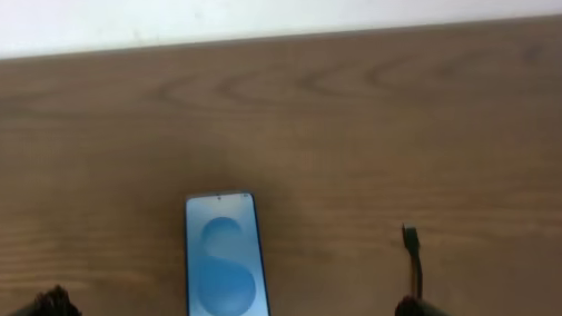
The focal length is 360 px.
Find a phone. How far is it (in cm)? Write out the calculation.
Position in the image: (226, 293)
Opposite edges: (186, 275), (263, 267)
Apparent size = sqrt((263 - 186)**2 + (275 - 267)**2) = 77 px
Actual size ~ 7.4 cm
Depth = focal length * actual size / apparent size = 360 * 7.4 / 77 = 34.6 cm
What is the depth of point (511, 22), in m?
0.55
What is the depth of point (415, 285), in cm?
35.1
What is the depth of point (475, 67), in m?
0.50
